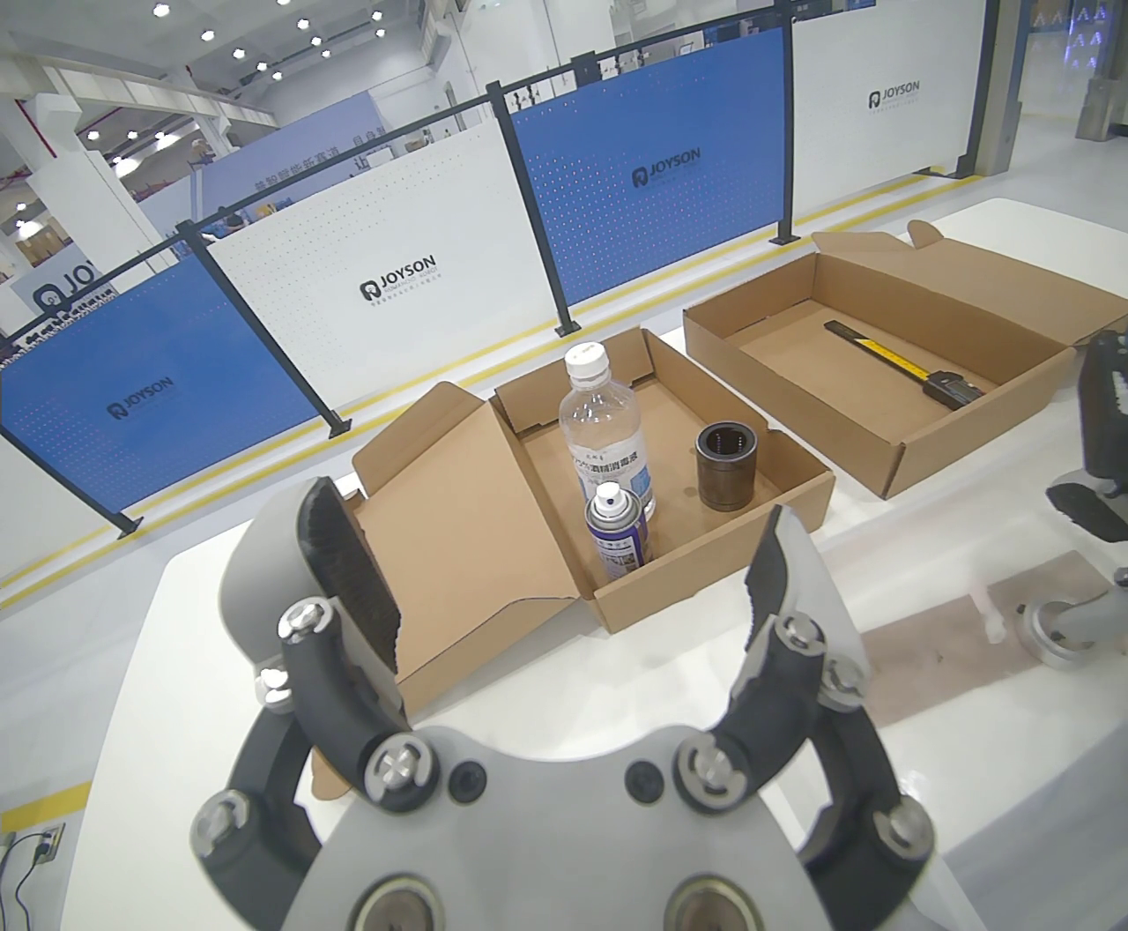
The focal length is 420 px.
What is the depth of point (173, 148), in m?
2.475
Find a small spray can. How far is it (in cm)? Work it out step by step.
Position in the image: (617, 518)
Edges: (593, 538), (644, 516)
Apparent size = sqrt((644 - 593)^2 + (538 - 516)^2) = 56 px
Real size ≈ 4.1 cm
Depth = focal length * real size / apparent size = 420 * 4.1 / 56 = 30.7 cm
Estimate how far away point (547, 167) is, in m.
1.993
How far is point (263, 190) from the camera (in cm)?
184.9
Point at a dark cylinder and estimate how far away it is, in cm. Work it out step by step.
Position in the image: (726, 447)
Edges: (727, 421), (727, 510)
Apparent size = 510 - 421 = 89 px
Real size ≈ 8.1 cm
Depth = focal length * real size / apparent size = 420 * 8.1 / 89 = 38.2 cm
